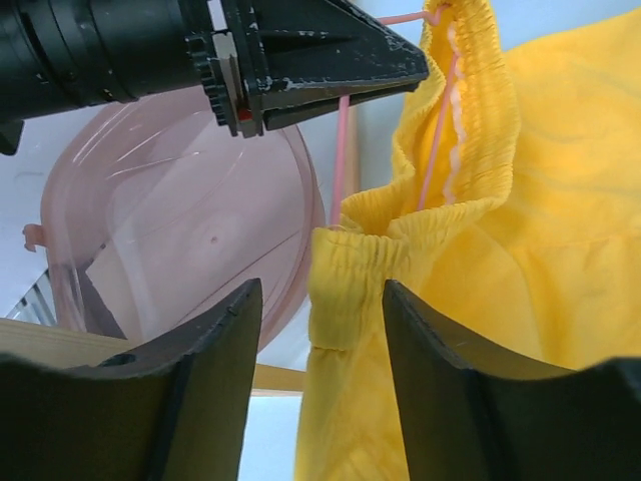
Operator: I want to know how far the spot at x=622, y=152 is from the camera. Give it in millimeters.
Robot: Its depth is about 376 millimeters.
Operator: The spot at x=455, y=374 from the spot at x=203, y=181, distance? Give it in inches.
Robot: roughly 21.6 inches
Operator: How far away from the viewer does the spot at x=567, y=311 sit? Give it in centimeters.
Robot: It's 34.5 centimeters away.
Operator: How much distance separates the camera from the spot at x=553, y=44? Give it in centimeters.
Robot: I'd estimate 44.5 centimeters.
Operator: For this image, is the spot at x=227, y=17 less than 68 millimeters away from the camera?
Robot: No.
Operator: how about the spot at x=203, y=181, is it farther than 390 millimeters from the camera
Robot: Yes.
